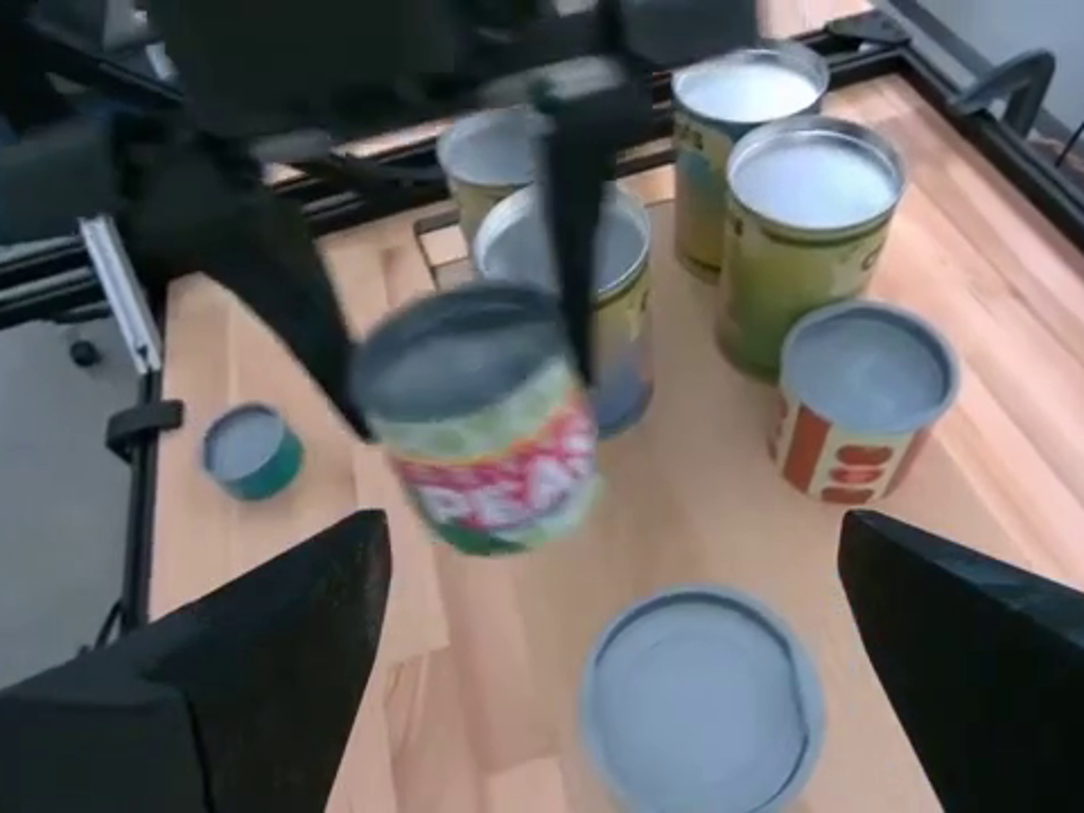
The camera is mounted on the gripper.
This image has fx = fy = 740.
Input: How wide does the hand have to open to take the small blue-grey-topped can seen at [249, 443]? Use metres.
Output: 0.071
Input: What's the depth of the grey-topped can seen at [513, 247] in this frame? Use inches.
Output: 11.3
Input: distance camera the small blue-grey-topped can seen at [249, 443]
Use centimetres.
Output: 52.0
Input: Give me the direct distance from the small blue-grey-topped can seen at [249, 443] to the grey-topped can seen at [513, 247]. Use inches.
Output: 12.6
